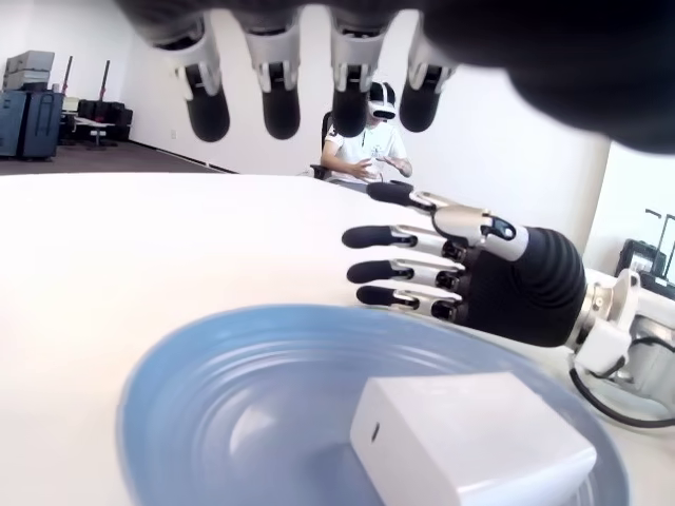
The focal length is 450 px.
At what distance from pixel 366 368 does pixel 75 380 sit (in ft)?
0.419

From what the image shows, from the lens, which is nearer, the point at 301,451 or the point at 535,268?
the point at 301,451

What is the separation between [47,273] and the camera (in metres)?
0.219

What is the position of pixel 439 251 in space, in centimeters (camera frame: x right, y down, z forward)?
(6.4, -0.2, 26.6)

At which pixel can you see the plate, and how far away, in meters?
(212, 391), 0.148 meters

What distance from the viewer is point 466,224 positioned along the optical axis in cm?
20.8

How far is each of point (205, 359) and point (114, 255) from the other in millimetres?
164

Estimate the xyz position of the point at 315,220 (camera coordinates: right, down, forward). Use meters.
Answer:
(-0.023, -0.040, 0.531)

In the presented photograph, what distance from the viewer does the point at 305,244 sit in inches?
16.64

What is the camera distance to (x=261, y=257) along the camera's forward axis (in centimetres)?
35.0

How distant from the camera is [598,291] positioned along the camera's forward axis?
0.208 meters

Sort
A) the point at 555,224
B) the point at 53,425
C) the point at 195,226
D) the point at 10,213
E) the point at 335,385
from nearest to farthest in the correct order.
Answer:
the point at 53,425 → the point at 335,385 → the point at 10,213 → the point at 195,226 → the point at 555,224

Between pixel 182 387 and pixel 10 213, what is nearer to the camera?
pixel 182 387

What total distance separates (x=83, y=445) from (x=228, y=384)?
0.202 feet

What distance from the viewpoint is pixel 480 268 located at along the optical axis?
9.57 inches

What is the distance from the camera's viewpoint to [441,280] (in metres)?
0.265

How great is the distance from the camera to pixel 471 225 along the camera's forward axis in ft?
0.678

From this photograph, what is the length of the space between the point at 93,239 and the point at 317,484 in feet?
0.831

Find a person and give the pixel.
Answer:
(369, 153)

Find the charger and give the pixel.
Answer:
[464,446]
